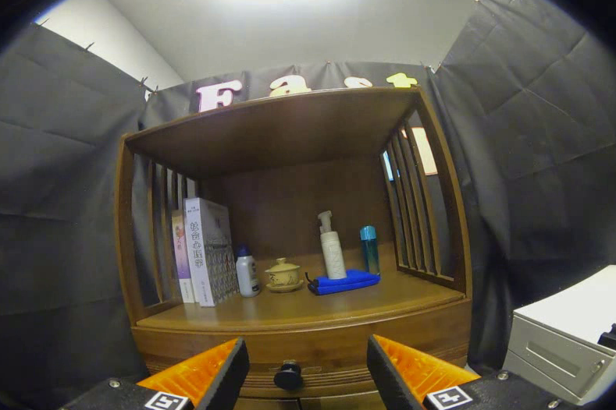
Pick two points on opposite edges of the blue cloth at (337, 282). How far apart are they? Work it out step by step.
True span ≈ 14.4 cm
Edges: (309, 288), (377, 274)
Span in pixels = √((377 - 309)² + (288 - 274)²) = 69 px
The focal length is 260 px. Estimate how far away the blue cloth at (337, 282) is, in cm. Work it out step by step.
Distance from the camera = focal length × true span / span in pixels = 260 × 14.4 / 69 = 54.3 cm
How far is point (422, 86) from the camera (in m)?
1.292
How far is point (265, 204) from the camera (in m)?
0.693
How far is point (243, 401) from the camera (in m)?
0.307
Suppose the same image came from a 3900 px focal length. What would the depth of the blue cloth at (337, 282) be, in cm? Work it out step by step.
Distance from the camera = focal length × true span / span in pixels = 3900 × 14.4 / 69 = 813.9 cm
